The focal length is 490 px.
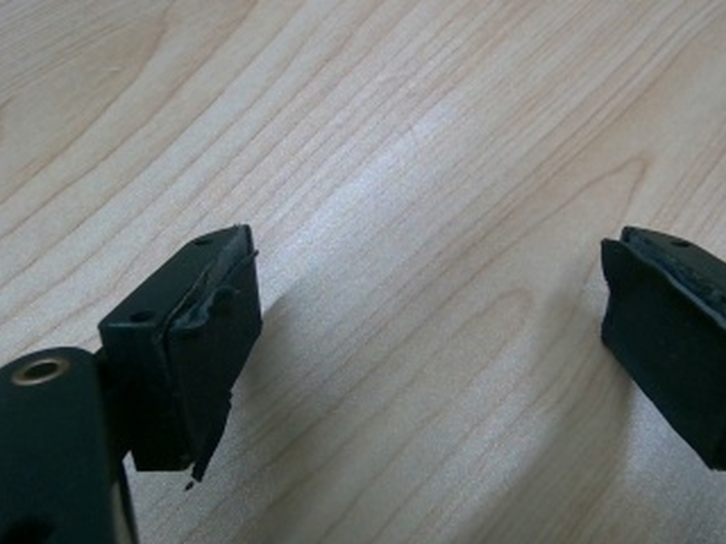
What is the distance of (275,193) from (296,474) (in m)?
0.062

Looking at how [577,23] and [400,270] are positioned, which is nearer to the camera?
[400,270]

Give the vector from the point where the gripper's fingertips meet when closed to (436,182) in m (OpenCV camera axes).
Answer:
(0.005, -0.017, 0.010)

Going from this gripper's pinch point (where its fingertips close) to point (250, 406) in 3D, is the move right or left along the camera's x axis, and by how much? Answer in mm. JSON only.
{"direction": "left", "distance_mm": 34}

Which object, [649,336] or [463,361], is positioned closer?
[649,336]

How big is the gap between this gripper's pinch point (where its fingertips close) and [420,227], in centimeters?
0.7

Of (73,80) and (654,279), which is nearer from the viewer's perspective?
(654,279)

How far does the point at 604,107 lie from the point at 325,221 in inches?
3.10

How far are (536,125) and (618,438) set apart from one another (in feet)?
0.251

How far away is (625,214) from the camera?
11.0 cm

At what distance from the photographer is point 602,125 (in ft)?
0.398

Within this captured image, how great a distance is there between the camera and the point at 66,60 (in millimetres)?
141

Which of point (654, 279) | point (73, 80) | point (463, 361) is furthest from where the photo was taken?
point (73, 80)

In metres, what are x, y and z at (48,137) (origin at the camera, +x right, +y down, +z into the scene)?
(-0.079, -0.034, 0.129)

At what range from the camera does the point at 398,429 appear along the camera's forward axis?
0.305 feet

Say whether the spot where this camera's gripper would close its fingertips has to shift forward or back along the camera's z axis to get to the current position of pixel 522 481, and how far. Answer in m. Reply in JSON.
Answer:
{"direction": "back", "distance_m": 0.019}

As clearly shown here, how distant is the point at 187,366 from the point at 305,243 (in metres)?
0.049

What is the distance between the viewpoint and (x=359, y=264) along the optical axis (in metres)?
0.109

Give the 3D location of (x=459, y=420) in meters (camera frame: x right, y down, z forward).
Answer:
(0.019, 0.028, 0.093)

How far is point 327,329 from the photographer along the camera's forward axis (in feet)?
0.336

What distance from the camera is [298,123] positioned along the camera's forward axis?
0.127 metres

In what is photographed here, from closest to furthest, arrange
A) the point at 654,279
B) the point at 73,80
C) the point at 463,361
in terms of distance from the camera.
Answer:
the point at 654,279 < the point at 463,361 < the point at 73,80

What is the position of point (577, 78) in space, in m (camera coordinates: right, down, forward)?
(0.058, -0.052, 0.129)

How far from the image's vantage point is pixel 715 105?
122 mm

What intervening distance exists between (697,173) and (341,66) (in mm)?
95

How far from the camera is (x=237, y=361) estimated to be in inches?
3.27

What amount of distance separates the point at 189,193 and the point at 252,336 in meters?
0.044
